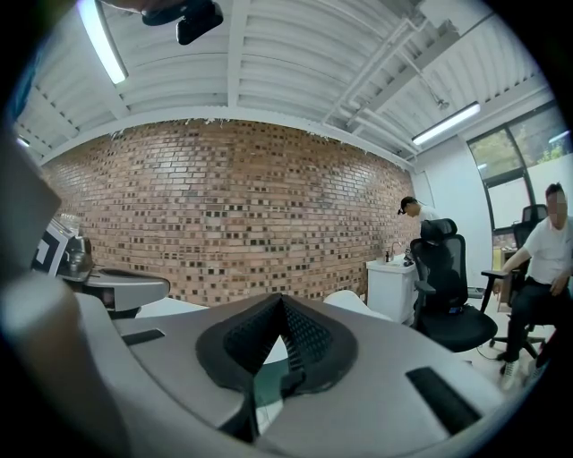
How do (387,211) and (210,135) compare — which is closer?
(210,135)

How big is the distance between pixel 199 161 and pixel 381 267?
7.249 feet

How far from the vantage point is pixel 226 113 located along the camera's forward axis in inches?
49.62

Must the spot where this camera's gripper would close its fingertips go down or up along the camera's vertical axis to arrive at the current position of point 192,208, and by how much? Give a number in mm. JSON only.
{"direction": "up", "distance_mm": 178}

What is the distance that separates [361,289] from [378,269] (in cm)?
32.8

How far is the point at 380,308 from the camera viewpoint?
122.0cm

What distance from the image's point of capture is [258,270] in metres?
1.14

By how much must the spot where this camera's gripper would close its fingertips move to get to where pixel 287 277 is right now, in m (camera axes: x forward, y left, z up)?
(1.101, -0.044, -0.457)

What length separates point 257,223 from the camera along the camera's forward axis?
47.24 inches

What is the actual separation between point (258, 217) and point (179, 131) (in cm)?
131.5

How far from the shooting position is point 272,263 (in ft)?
3.90

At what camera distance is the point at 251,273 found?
3.679ft

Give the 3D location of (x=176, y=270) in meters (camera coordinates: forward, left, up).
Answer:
(0.940, 0.908, -0.405)

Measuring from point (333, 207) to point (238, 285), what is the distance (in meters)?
1.25

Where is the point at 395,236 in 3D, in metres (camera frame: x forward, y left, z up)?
(1.751, -1.732, -0.211)

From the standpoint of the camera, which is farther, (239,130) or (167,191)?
(239,130)

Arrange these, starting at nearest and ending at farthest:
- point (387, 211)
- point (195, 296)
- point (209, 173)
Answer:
point (195, 296), point (209, 173), point (387, 211)

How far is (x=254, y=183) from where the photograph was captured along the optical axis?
4.083 feet

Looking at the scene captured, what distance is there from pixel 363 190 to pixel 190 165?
2071 millimetres

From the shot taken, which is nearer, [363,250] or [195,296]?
[195,296]

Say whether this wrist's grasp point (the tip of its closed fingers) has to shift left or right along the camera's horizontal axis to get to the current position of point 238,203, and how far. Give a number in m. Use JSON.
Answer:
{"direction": "left", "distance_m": 0.399}

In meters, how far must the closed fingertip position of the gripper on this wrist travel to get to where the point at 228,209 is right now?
1.16

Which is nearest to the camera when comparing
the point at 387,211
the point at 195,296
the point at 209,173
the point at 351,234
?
the point at 195,296

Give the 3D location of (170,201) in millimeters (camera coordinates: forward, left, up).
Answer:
(1000, 1016, 192)

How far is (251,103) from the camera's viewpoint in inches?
57.38

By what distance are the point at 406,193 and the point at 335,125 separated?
1836mm

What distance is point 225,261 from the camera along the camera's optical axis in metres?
1.07
